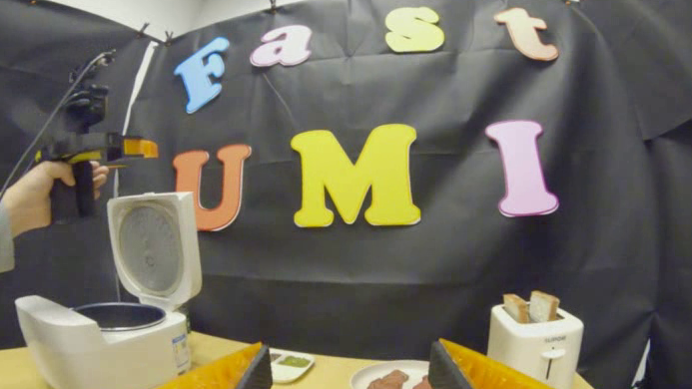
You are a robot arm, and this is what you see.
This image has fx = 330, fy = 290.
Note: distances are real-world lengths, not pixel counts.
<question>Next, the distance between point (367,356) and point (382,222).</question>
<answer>42.3 centimetres</answer>
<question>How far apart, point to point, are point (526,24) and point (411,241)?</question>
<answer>97.1 centimetres</answer>
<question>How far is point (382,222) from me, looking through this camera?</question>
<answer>85.0 centimetres</answer>
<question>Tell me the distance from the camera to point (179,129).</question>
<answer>108.0 centimetres</answer>
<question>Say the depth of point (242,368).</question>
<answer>11.6 centimetres</answer>
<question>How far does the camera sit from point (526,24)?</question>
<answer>87.4 centimetres</answer>
